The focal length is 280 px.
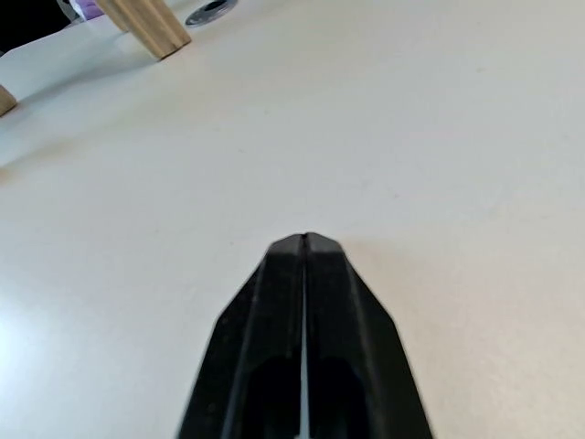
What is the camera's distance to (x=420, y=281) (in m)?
0.089

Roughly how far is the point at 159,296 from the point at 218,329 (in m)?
0.060

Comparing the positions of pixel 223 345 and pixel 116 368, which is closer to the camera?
pixel 223 345

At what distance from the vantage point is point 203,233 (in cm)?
12.5

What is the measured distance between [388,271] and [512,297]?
0.114ft

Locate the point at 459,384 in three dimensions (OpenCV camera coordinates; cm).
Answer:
(4.3, 4.0, 7.3)

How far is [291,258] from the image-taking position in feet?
0.271

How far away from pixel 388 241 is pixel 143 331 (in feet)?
0.314

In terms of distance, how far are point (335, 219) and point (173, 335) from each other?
74 millimetres

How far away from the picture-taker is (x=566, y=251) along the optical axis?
0.275ft

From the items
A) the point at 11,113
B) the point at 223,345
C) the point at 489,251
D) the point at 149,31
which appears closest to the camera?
the point at 223,345

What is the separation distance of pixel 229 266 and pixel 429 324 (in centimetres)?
7.3

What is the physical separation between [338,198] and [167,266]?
0.079m

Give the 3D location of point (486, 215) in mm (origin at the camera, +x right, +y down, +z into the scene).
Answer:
(66, -6, 96)

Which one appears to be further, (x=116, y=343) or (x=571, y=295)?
(x=116, y=343)

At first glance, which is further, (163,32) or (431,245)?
(163,32)

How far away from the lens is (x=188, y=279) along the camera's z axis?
0.368 feet

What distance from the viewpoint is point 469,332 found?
0.258ft

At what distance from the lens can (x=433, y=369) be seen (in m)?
0.076

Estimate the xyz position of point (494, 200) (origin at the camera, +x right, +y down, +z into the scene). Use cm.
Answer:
(7.1, -1.1, 9.9)

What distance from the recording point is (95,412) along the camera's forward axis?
0.090m

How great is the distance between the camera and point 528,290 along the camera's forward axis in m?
0.081

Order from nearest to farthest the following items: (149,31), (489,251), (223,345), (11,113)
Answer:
(223,345) < (489,251) < (149,31) < (11,113)
